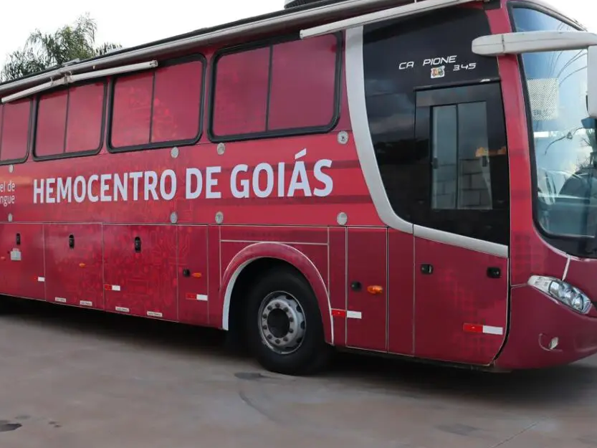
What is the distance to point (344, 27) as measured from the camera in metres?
6.47

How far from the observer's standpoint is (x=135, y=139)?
8501mm

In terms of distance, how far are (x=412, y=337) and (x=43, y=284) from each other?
578 cm

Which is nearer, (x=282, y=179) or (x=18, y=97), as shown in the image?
(x=282, y=179)

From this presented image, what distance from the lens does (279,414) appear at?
5.83 metres

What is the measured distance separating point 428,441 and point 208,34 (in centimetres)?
458

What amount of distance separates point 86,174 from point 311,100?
3.66 m

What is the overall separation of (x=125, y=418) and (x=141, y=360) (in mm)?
2326

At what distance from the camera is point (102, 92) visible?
903 cm

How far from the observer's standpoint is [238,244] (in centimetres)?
740

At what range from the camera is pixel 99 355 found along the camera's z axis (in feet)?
27.2

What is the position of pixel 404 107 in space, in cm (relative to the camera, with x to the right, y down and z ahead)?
(87, -96, 622)

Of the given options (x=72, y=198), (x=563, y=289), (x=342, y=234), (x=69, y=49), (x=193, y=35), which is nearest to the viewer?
(x=563, y=289)

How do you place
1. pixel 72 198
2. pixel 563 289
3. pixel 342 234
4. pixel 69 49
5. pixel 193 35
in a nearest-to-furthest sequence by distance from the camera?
pixel 563 289 < pixel 342 234 < pixel 193 35 < pixel 72 198 < pixel 69 49

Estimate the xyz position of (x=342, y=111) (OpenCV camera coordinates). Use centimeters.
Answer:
(39, -99, 658)

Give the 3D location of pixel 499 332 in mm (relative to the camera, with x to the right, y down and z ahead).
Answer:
(1520, 823, 5700)

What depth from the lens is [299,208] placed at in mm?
6896

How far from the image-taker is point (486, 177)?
5767mm

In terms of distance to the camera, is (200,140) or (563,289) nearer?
(563,289)

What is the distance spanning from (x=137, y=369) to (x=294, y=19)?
12.4ft

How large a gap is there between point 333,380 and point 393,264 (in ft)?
4.69

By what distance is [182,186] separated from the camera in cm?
795

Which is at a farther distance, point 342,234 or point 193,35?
point 193,35
